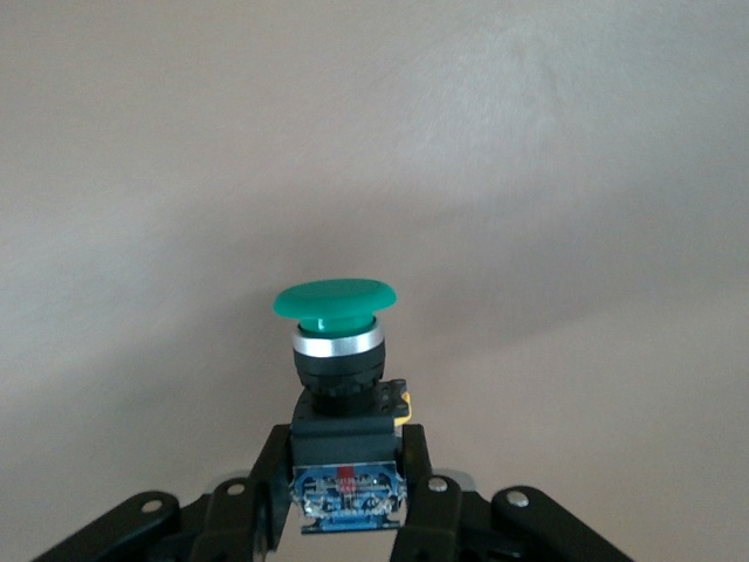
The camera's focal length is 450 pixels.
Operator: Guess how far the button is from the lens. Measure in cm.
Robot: Somewhere near 14.0 cm.
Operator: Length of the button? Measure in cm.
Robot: I make the button about 3.7 cm.
